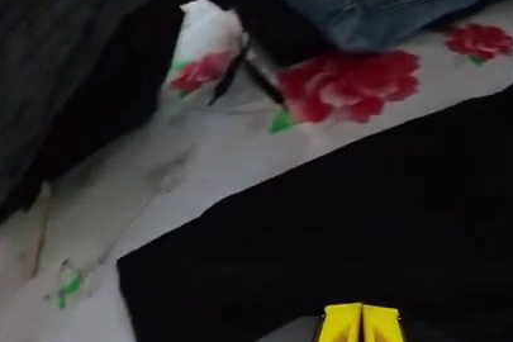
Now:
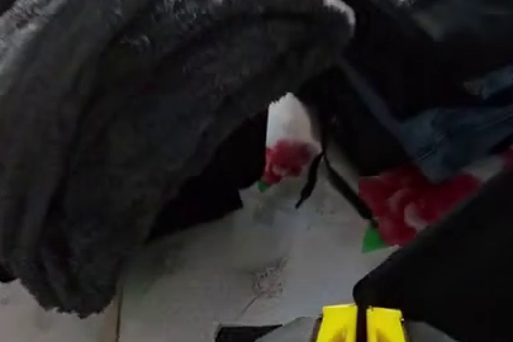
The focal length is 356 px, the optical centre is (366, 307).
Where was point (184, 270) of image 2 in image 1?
[100, 182]
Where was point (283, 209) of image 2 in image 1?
[196, 109]
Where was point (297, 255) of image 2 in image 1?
[202, 148]
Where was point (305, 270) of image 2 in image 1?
[207, 161]
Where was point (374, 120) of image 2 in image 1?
[283, 6]
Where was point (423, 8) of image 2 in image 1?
out of view
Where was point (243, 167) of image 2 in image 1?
[149, 70]
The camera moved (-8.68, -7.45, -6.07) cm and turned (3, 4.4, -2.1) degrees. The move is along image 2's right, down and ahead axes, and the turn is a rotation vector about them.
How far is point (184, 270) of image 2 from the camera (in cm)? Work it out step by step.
Same point in image 1: (100, 182)
Lens distortion: too large to triangulate
Depth ≈ 30.7 cm
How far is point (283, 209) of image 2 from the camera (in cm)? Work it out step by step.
Same point in image 1: (196, 109)
Lens distortion: too large to triangulate
Depth ≈ 33.0 cm
